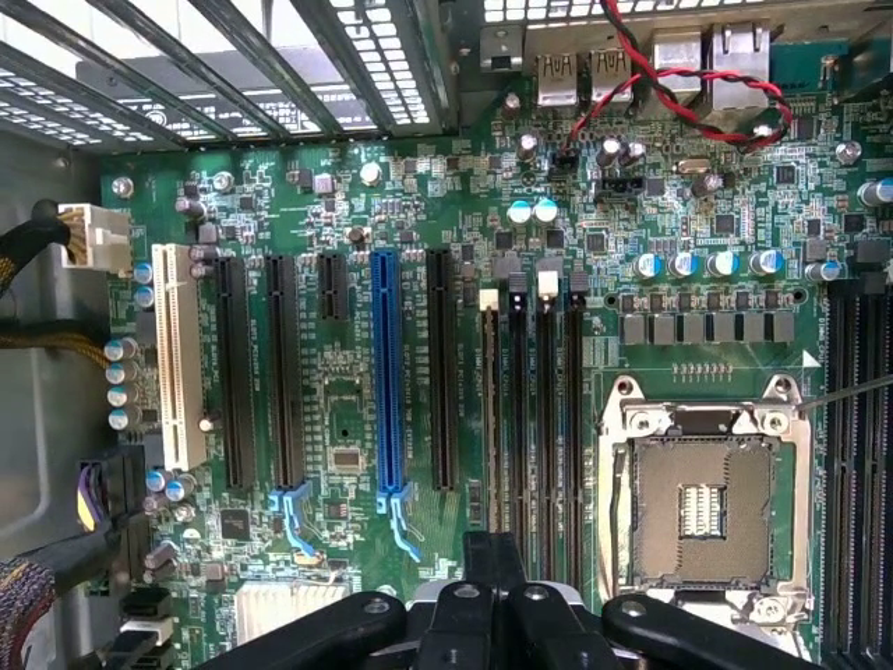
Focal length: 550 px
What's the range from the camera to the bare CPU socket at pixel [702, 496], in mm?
204 millimeters
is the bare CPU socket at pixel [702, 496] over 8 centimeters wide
no
